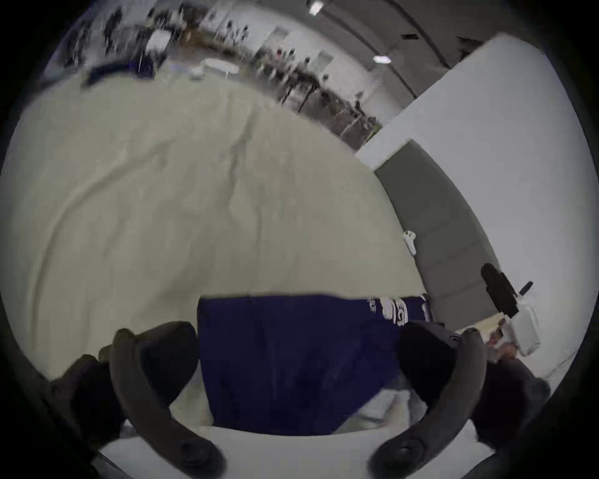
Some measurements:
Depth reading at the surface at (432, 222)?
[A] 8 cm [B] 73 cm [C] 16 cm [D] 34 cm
B
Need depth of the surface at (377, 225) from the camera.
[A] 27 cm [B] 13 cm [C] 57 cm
C
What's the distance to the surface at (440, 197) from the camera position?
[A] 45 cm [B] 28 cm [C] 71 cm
C
